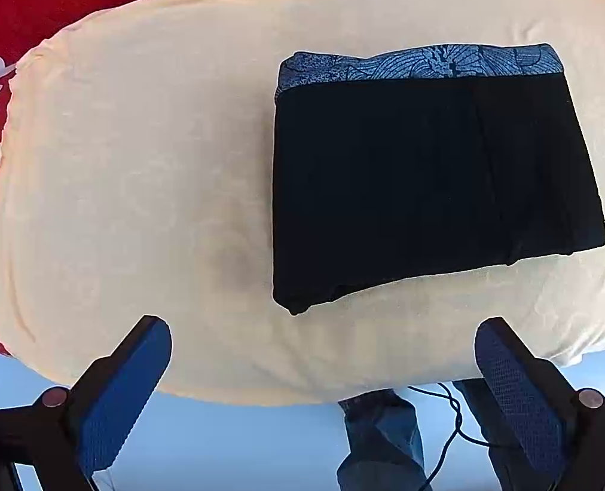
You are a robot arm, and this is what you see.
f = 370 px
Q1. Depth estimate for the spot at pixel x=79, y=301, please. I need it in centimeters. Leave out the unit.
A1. 36.6

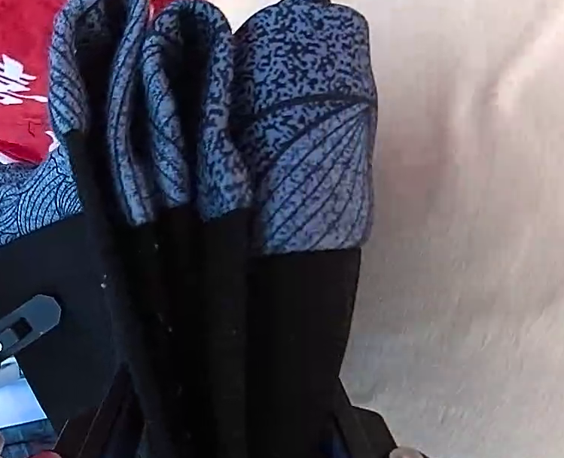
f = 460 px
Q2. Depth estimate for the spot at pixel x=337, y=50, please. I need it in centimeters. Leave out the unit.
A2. 9.2

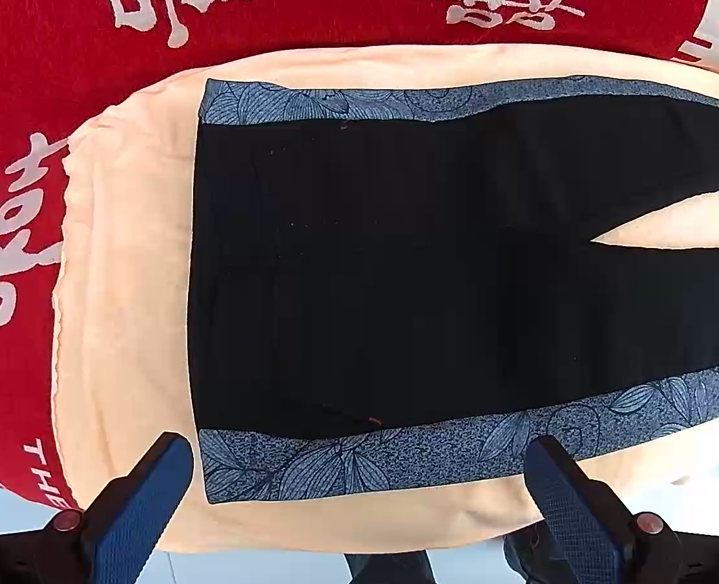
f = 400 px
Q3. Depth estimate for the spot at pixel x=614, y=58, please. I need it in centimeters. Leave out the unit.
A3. 35.3

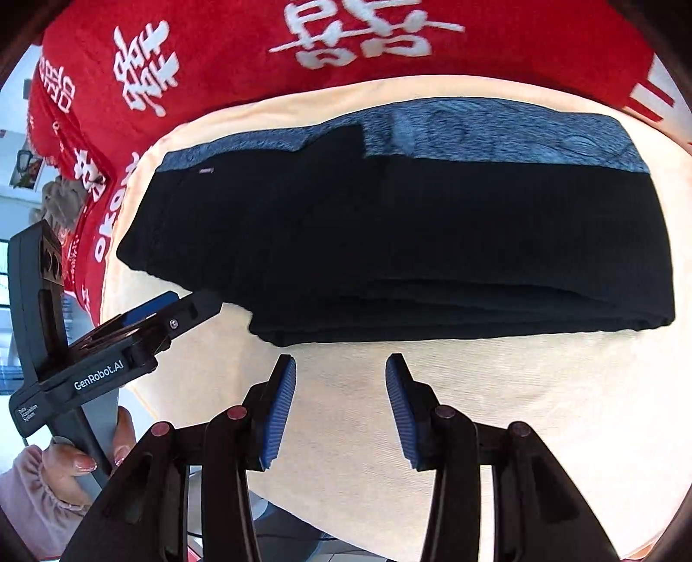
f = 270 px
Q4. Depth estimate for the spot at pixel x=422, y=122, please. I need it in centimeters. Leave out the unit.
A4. 14.6

